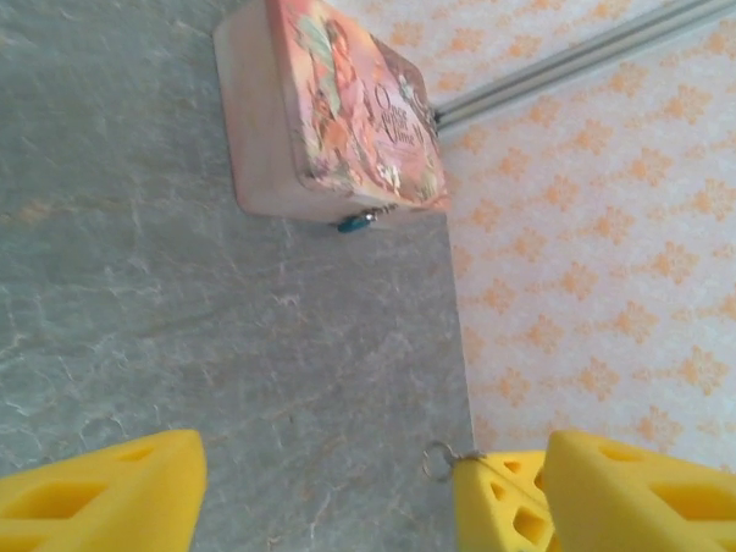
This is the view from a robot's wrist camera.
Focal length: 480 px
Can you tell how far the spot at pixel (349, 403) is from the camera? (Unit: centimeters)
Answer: Approximately 46.7 cm.
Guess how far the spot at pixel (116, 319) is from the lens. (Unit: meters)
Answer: Estimated at 0.300 m.
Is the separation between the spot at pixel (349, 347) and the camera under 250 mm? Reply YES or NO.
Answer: NO
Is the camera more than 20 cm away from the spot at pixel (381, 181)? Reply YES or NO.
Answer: YES
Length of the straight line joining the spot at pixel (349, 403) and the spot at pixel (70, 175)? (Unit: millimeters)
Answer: 304 mm or so.
